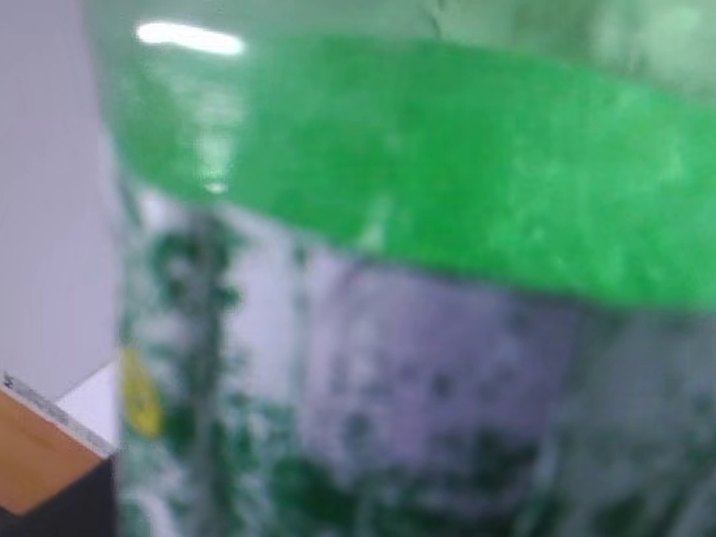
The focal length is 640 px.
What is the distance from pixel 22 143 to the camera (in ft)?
1.44

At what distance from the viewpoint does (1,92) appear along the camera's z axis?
1.377ft

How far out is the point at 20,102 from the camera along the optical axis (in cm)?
42.9

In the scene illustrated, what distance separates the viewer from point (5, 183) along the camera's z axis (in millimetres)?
441

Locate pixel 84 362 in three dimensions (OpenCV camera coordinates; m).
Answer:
(-0.219, 0.075, 0.518)

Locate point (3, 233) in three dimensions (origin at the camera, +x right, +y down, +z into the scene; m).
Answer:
(-0.250, -0.025, 0.453)

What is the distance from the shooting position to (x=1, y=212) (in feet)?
1.47

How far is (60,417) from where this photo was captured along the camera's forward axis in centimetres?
29.2

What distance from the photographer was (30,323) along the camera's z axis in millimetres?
486

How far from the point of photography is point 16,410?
0.860 feet

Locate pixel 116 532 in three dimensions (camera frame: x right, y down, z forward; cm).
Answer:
(-2.5, 2.8, 6.9)

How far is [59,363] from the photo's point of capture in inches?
19.91
